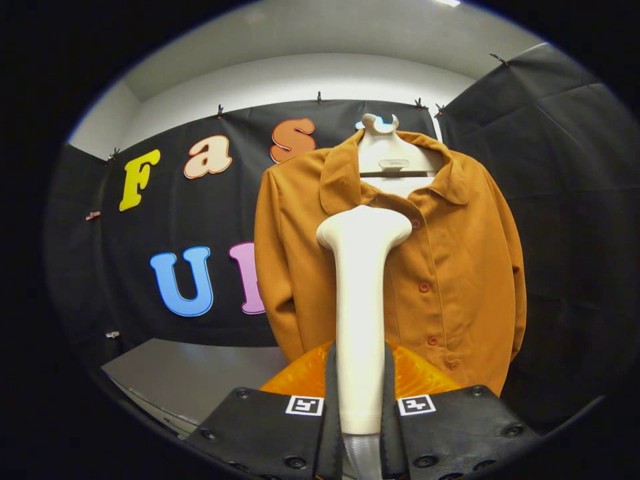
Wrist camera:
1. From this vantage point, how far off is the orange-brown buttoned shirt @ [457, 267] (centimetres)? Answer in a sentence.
From where the picture was taken, the orange-brown buttoned shirt @ [457, 267] is about 27.2 centimetres away.
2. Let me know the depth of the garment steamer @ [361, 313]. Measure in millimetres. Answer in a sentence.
Measured from the camera, the garment steamer @ [361, 313] is 116 millimetres away.
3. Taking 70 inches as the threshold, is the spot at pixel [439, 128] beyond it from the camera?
No.
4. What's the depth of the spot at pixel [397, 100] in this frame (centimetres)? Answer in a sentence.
The spot at pixel [397, 100] appears at a camera distance of 98.3 centimetres.
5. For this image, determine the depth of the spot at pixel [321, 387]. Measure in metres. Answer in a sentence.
The camera sees the spot at pixel [321, 387] at a depth of 0.079 metres.
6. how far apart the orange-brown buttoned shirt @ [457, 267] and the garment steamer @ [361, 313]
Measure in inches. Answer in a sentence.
Between the orange-brown buttoned shirt @ [457, 267] and the garment steamer @ [361, 313], the distance is 9.3 inches.
